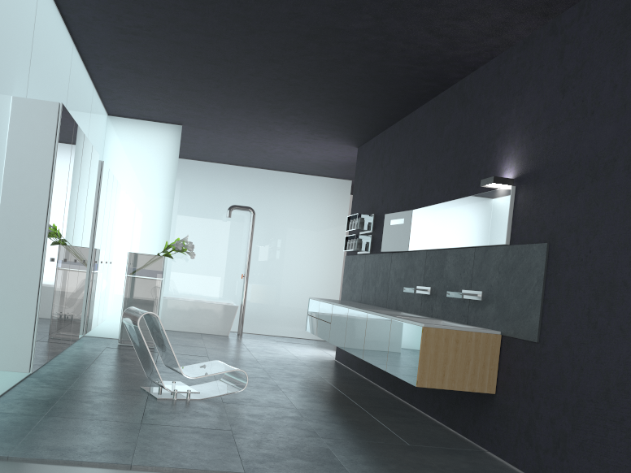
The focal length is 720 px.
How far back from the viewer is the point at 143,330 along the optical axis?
11372mm

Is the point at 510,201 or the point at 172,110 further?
the point at 172,110

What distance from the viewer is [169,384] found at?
24.9ft

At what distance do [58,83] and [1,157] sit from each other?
2.29 metres

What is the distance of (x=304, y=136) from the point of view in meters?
12.4

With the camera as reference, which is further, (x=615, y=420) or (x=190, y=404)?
(x=190, y=404)

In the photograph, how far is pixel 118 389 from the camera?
7.37 meters

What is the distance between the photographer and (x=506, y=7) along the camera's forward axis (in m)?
6.19

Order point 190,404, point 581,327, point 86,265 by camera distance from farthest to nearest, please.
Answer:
point 86,265 > point 190,404 > point 581,327

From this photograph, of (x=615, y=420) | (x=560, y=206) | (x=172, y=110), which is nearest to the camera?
(x=615, y=420)

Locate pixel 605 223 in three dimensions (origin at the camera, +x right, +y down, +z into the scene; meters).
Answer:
(2.02, -0.09, 5.17)

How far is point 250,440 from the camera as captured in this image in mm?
5808

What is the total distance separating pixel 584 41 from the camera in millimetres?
5788

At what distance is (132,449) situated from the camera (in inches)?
200

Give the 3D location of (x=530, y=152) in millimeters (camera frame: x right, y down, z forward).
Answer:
(1865, -727, 6422)

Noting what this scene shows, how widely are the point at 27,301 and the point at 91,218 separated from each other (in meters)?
2.79

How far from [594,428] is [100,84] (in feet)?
26.0

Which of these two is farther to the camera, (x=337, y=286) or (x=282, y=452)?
(x=337, y=286)

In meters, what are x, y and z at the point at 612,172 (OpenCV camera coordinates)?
(2.06, -0.44, 5.17)

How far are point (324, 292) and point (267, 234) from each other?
6.24 feet

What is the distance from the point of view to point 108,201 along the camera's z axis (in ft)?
32.9

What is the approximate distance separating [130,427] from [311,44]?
13.9 ft

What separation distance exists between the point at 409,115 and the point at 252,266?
23.7ft
